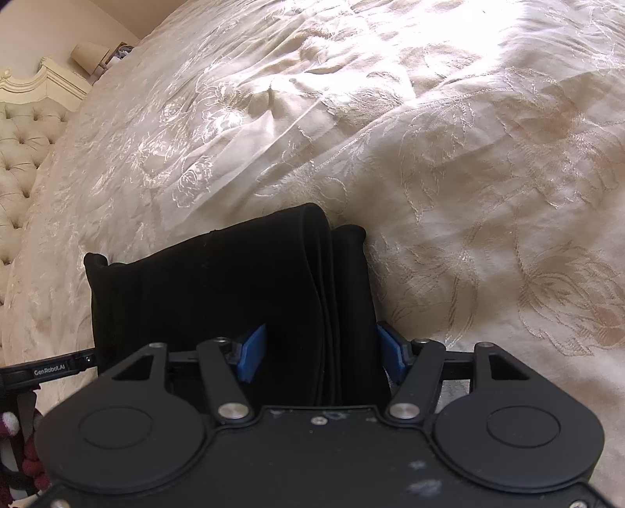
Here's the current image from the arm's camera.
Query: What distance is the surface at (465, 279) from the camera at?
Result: 12.0 centimeters
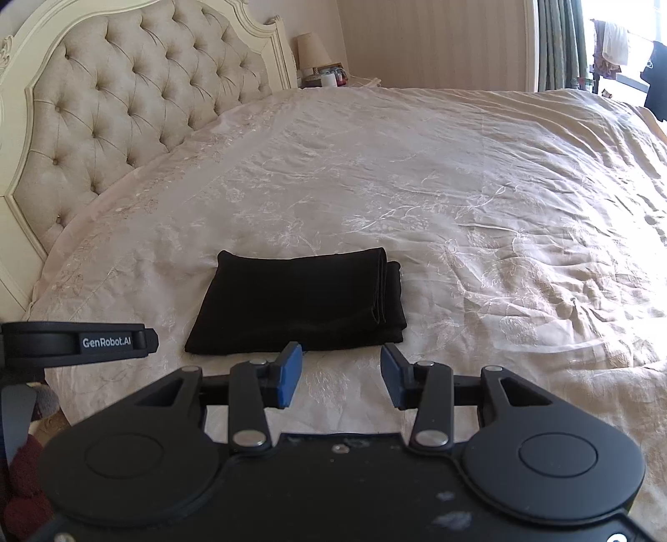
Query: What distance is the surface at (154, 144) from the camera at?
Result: 90.7 centimeters
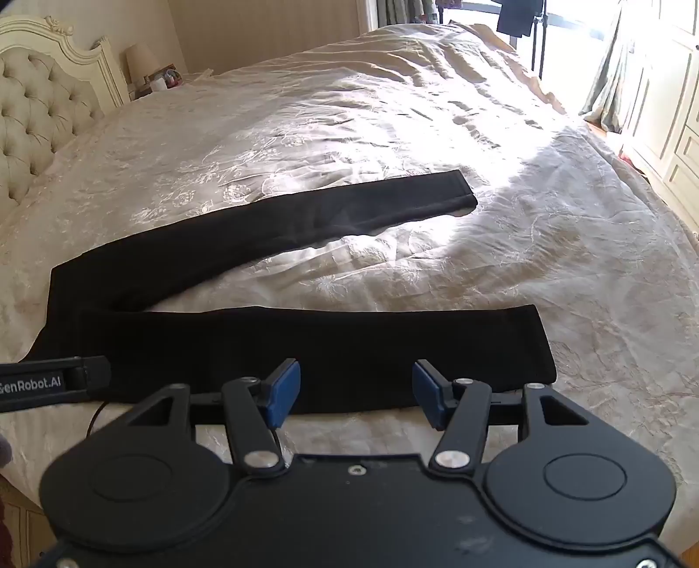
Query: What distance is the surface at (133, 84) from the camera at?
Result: 136.8 centimeters
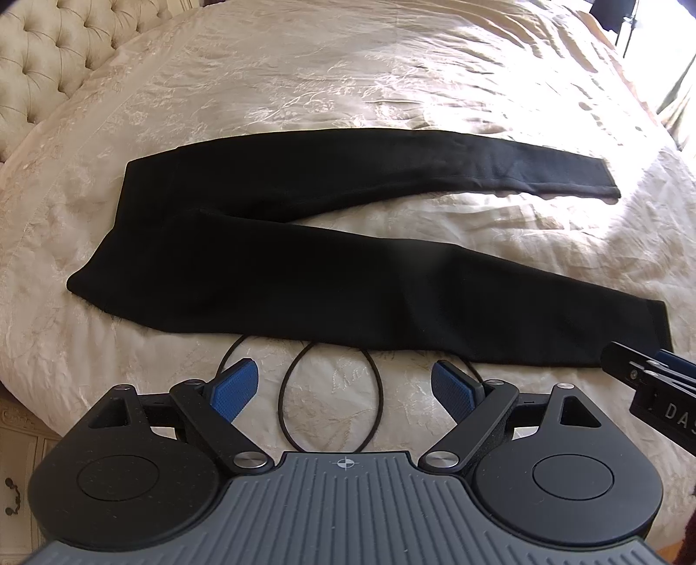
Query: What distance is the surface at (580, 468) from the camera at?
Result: 4.6 centimeters
